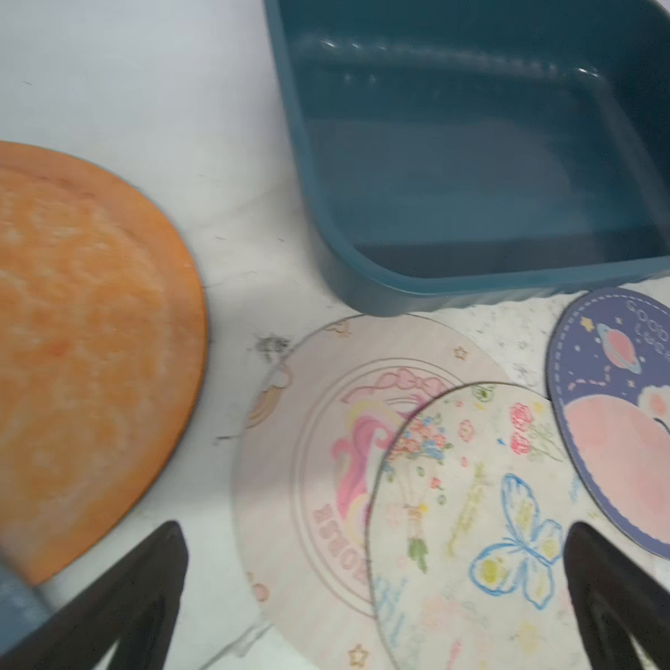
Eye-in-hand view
The along-axis distance from the fingertips to the blue cartoon coaster at pixel (647, 406) works out to 0.156 m.
Measured from the fingertips, the orange coaster at pixel (29, 310) is 0.197 m away.
The side offset from the fingertips to the blue cartoon coaster at pixel (647, 406) works out to 0.191 m right.
